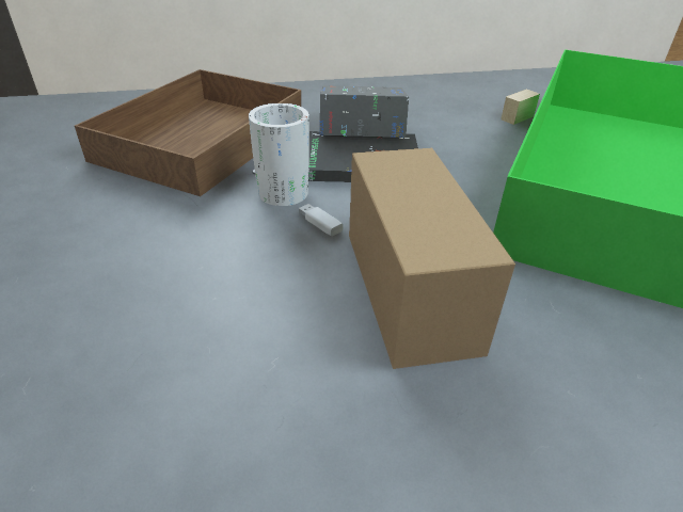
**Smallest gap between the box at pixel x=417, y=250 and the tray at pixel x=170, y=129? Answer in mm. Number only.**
157

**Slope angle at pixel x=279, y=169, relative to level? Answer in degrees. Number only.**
88

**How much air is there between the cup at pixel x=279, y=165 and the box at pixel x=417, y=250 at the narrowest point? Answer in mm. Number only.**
70

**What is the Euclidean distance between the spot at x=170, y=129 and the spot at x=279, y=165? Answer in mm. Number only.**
223

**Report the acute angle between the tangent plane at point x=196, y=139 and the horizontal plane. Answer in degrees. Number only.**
0

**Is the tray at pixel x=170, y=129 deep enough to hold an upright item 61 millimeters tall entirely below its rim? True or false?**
false

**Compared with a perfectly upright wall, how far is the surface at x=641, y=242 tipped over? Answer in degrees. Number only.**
0

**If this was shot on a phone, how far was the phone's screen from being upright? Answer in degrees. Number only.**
38

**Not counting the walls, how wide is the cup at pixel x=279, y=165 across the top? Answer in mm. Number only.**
44

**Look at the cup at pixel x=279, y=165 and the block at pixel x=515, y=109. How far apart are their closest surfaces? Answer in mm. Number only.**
300

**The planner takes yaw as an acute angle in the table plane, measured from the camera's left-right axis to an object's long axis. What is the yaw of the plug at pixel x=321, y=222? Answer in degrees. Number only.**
48

